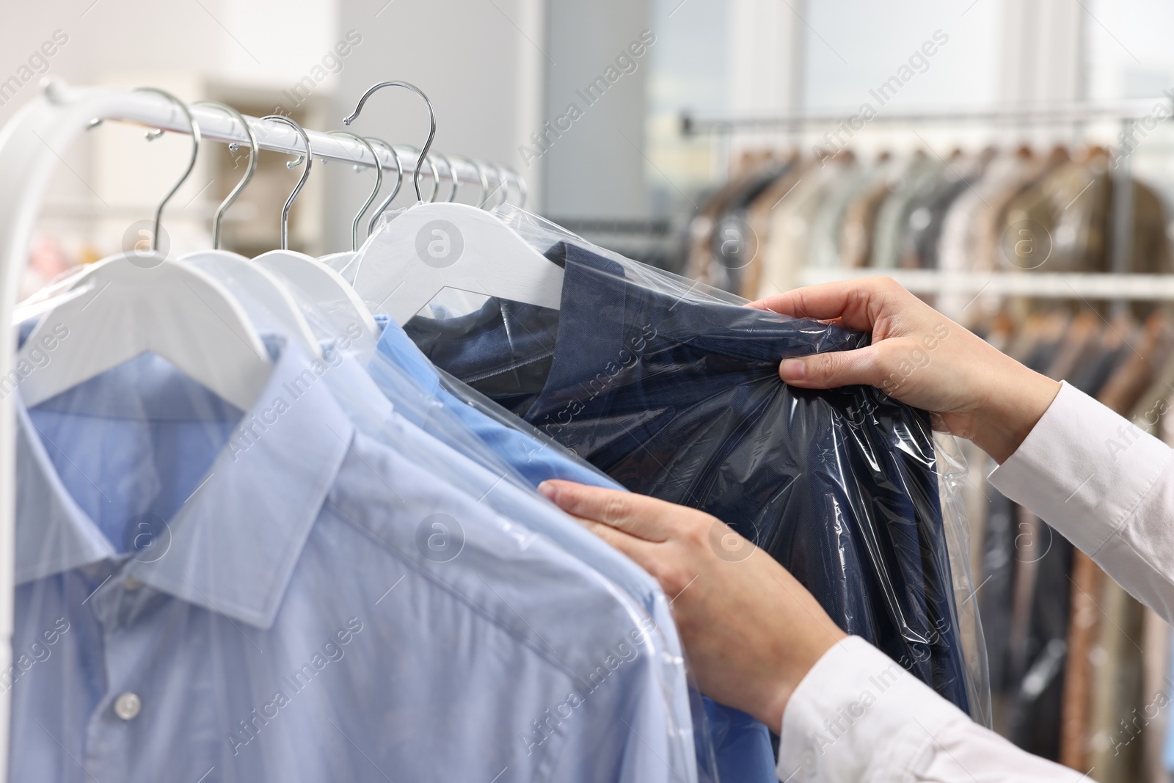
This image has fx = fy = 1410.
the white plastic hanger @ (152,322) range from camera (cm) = 86.3
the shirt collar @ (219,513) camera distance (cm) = 85.3
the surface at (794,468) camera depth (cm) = 101.8
